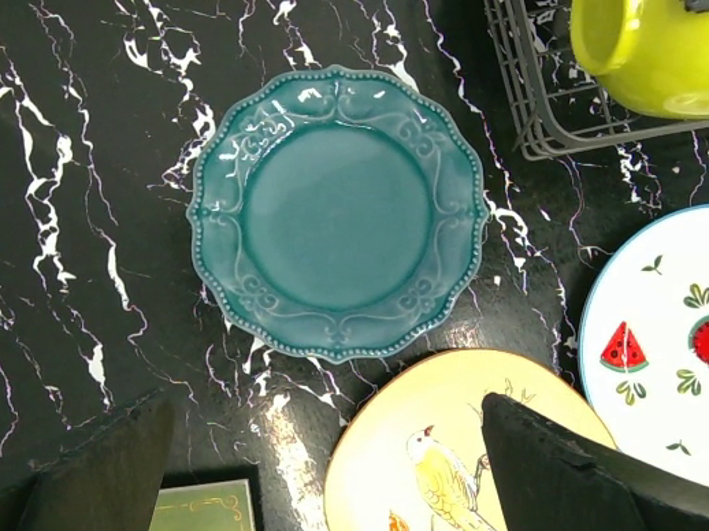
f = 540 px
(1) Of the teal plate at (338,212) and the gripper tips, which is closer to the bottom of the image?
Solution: The gripper tips
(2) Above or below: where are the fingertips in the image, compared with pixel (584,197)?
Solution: Below
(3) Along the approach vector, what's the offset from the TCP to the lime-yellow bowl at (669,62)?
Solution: About 0.166 m
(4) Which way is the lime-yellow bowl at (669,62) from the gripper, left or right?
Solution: Right
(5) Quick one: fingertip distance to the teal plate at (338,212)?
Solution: About 0.257 m
